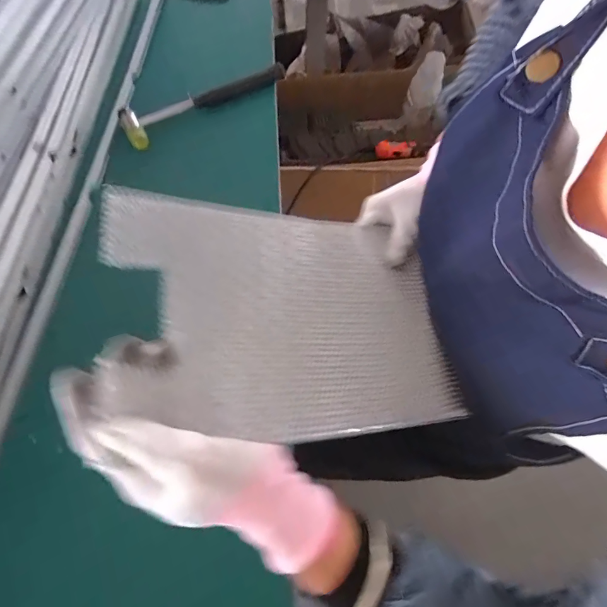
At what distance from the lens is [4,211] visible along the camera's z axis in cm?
40.1

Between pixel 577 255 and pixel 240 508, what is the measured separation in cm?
23.2

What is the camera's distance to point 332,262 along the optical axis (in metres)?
0.35

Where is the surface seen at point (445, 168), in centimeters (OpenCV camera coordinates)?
(10.3, -9.8, 26.5)

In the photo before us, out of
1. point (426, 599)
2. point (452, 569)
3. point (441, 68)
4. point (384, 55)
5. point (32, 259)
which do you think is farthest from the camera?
point (384, 55)

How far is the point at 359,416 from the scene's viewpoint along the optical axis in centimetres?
30.1

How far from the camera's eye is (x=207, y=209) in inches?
12.34

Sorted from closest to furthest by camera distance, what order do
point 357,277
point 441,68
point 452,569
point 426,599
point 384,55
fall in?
1. point 426,599
2. point 452,569
3. point 357,277
4. point 441,68
5. point 384,55

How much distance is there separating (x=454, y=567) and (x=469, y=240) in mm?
210

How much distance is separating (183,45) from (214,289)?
61.3 cm

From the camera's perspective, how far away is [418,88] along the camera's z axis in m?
0.79

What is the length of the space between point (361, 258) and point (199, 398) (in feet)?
0.67

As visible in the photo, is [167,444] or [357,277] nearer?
[167,444]

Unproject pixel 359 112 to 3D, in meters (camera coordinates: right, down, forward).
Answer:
(0.148, -0.505, 0.966)

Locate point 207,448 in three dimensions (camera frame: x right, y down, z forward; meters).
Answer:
(-0.052, 0.078, 0.198)

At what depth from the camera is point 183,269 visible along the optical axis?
0.29 meters

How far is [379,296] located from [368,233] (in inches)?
2.71

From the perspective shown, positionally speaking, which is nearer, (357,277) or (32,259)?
(357,277)

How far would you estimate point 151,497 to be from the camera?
193 mm

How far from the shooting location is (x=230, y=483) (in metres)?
0.20

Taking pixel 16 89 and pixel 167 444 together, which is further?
pixel 16 89

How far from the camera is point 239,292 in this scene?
1.016 feet

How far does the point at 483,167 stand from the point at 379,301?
0.15 m
